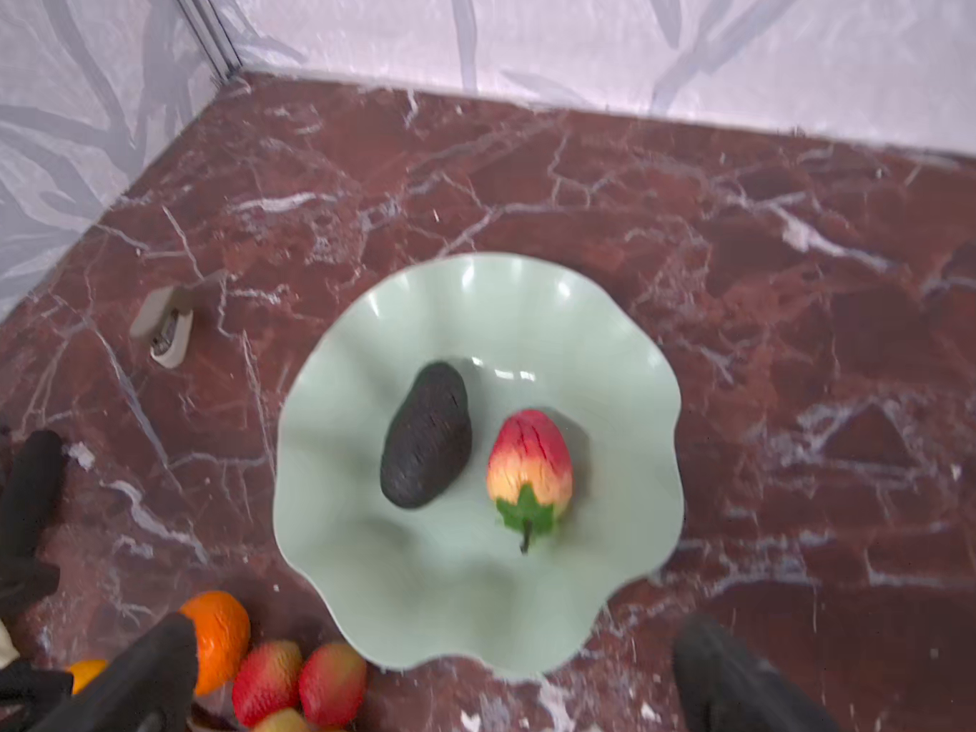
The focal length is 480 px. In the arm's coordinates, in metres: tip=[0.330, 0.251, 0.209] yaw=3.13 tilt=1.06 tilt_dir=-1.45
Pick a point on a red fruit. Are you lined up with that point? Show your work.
Red fruit: at (336, 667)
Spot straight below the gripper: (500, 666)
Offset right in the image ≈ -0.088 m
Offset up in the image ≈ 0.002 m
Image right, in the arm's axes = (cos(yaw), sin(yaw)) = (cos(3.13), sin(3.13)) = (-1.000, 0.012)
Image up, in the arm's axes = (-sin(yaw), cos(yaw)) = (-0.012, -1.000)
Move = offset right · image right + offset up · image up = -0.088 · (-1.000, 0.012) + 0.002 · (-0.012, -1.000) = (0.088, -0.003) m
New position = tip + move = (0.330, 0.251) + (0.088, -0.003) = (0.418, 0.248) m
Length of the move = √(0.088² + (-0.003)²) = 0.088 m
Lined up (within 0.02 m)? 0.088 ≥ 0.02, so no
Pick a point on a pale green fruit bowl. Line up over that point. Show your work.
Pale green fruit bowl: at (427, 581)
Spot straight below the gripper: (500, 666)
Offset right in the image ≈ -0.041 m
Offset up in the image ≈ 0.041 m
Image right, in the arm's axes = (cos(yaw), sin(yaw)) = (cos(3.13), sin(3.13)) = (-1.000, 0.012)
Image up, in the arm's axes = (-sin(yaw), cos(yaw)) = (-0.012, -1.000)
Move = offset right · image right + offset up · image up = -0.041 · (-1.000, 0.012) + 0.041 · (-0.012, -1.000) = (0.041, -0.041) m
New position = tip + move = (0.330, 0.251) + (0.041, -0.041) = (0.371, 0.210) m
Length of the move = √(0.041² + (-0.041)²) = 0.058 m
Already lined up (within 0.02 m)? 0.058 ≥ 0.02, so no
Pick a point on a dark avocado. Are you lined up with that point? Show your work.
Dark avocado: at (427, 450)
Spot straight below the gripper: (500, 666)
Offset right in the image ≈ -0.035 m
Offset up in the image ≈ 0.102 m
Image right, in the arm's axes = (cos(yaw), sin(yaw)) = (cos(3.13), sin(3.13)) = (-1.000, 0.012)
Image up, in the arm's axes = (-sin(yaw), cos(yaw)) = (-0.012, -1.000)
Move = offset right · image right + offset up · image up = -0.035 · (-1.000, 0.012) + 0.102 · (-0.012, -1.000) = (0.034, -0.102) m
New position = tip + move = (0.330, 0.251) + (0.034, -0.102) = (0.364, 0.149) m
Length of the move = √(0.034² + (-0.102)²) = 0.108 m
Lined up (within 0.02 m)? 0.108 ≥ 0.02, so no
